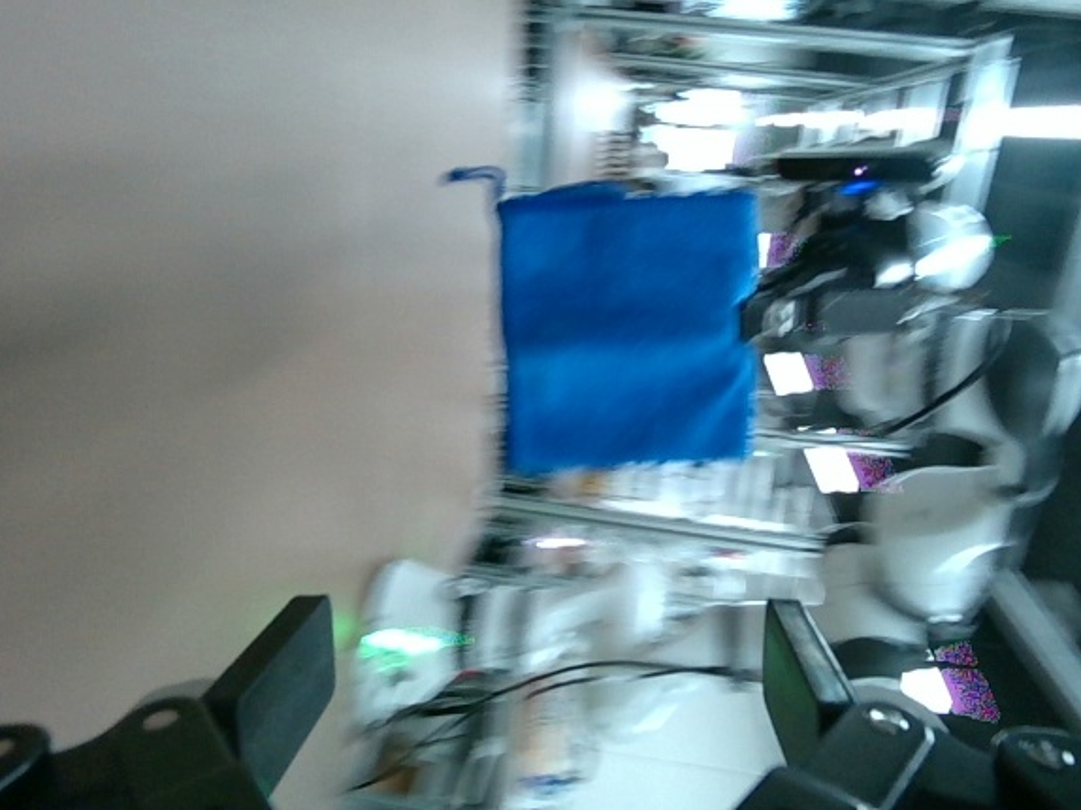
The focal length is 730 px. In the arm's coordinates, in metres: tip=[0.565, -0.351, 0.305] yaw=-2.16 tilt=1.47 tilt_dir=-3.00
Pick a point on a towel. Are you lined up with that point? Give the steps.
Towel: at (626, 326)
Spot straight below the gripper: left of the image
Offset right in the image ≈ 0.222 m
Offset up in the image ≈ -0.151 m
Image right, in the arm's axes = (cos(yaw), sin(yaw)) = (cos(-2.16), sin(-2.16)) = (-0.556, -0.831)
Image up, in the arm's axes = (-sin(yaw), cos(yaw)) = (0.831, -0.556)
Move = offset right × image right + offset up × image up = 0.222 × (-0.556, -0.831) + (-0.151) × (0.831, -0.556) = (-0.249, -0.101) m
New position = tip + move = (0.565, -0.351) + (-0.249, -0.101) = (0.316, -0.452) m
Distance to move = √((-0.249)² + (-0.101)²) = 0.269 m
Lined up (within 0.02 m)? 0.269 ≥ 0.02, so no
